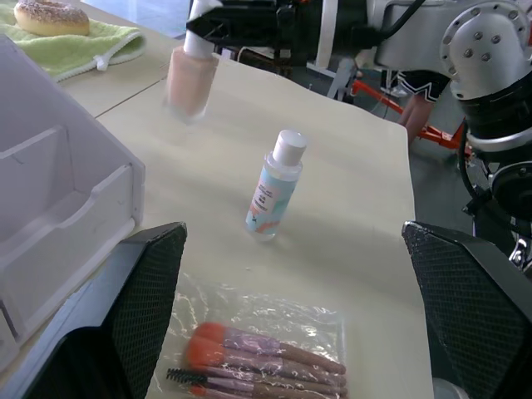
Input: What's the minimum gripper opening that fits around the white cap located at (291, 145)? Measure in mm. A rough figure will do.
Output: 22 millimeters
